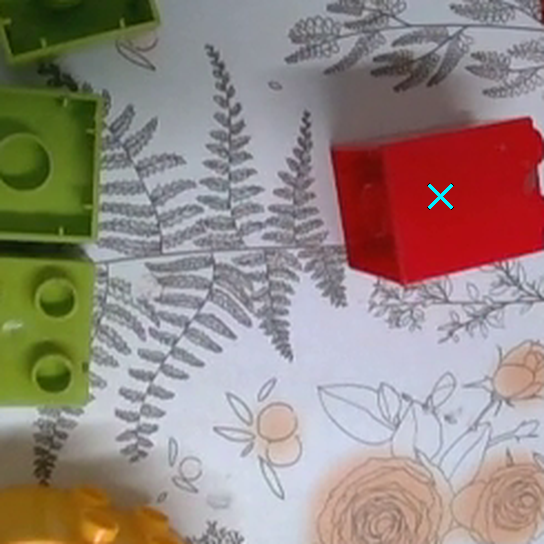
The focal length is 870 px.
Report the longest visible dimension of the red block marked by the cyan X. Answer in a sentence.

The maximum extent of the red block marked by the cyan X is roughly 48mm.

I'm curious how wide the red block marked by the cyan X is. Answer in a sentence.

The real-world width of the red block marked by the cyan X is close to 32mm.

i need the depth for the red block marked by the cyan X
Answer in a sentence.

From where the picture was taken, the red block marked by the cyan X is about 192mm away.

